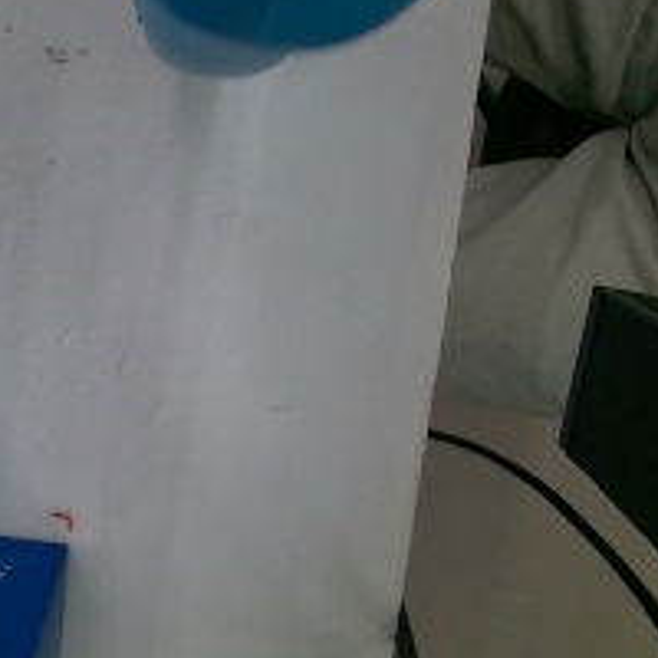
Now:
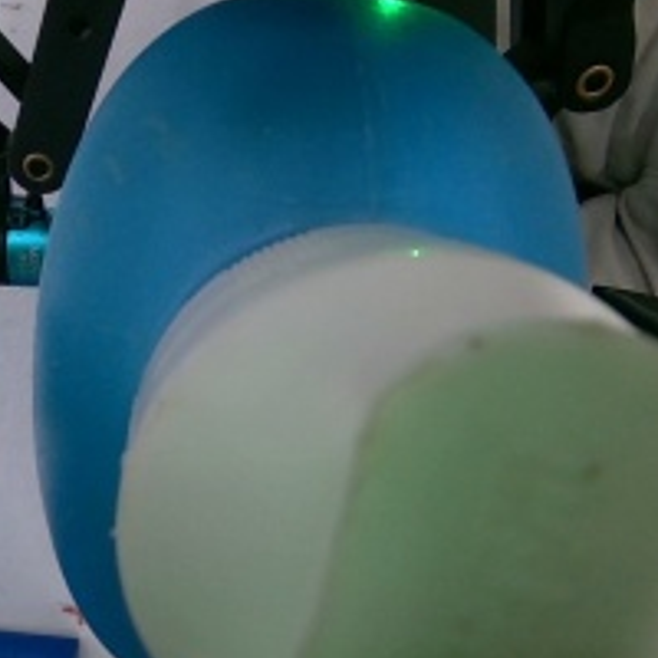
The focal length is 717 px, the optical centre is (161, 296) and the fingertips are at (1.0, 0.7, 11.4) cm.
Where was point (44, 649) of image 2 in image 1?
[32, 551]
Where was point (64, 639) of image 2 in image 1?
[52, 544]
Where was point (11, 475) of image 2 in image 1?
[2, 374]
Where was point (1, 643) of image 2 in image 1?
out of view
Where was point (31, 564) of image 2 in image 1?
[21, 467]
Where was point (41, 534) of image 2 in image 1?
[32, 438]
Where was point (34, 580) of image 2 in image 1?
[24, 484]
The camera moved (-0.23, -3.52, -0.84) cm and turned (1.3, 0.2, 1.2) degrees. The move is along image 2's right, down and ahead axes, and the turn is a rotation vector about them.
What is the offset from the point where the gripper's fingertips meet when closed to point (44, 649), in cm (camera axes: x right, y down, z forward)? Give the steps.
In image 1: (32, 551)
Lens distortion: small
Without the rotation = (32, 551) rotated by (-1.3, -0.2, -1.2) degrees = (34, 572)
Shift in y = 572 - 649 = -77 px
Pixels from centre = 572 - 296 = 276 px
Depth = (focal length * move down - pixels from centre * move ahead) / shift = (717 * (-3.52) - 276 * (-0.84)) / (-77) = (-2523.84 - (-231.84)) / (-77) = -2292 / (-77) = 29.8 cm
Right of the camera = (x - centre x) * depth / focal length = (44 - 161) * 29.8 / 717 = -4.9 cm
Down from the camera = (y - centre y) * depth / focal length = (649 - 296) * 29.8 / 717 = 14.7 cm
From the fingertips = (right, down, depth) - fingertips = (-4.9, 14.7, 29.8) - (1.0, 0.7, 11.4) = (-5.9, 14.0, 18.4) cm
If I closed now, would that point be between the fingertips? no
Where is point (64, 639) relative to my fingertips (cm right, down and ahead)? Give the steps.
In image 1: (52, 544)
Lens distortion: small
Without the rotation = (52, 544) rotated by (-1.3, -0.2, -1.2) degrees = (54, 565)
Shift in y = 565 - 639 = -74 px
Pixels from centre = 565 - 296 = 269 px
Depth = (focal length * move down - pixels from centre * move ahead) / shift = (717 * (-3.52) - 269 * (-0.84)) / (-74) = (-2523.84 - (-225.96)) / (-74) = -2297.88 / (-74) = 31.1 cm
Right of the camera = (x - centre x) * depth / focal length = (64 - 161) * 31.1 / 717 = -4.2 cm
Down from the camera = (y - centre y) * depth / focal length = (639 - 296) * 31.1 / 717 = 14.9 cm
From the fingertips = (right, down, depth) - fingertips = (-4.2, 14.9, 31.1) - (1.0, 0.7, 11.4) = (-5.2, 14.2, 19.7) cm
If I closed now, would that point be between the fingertips? no
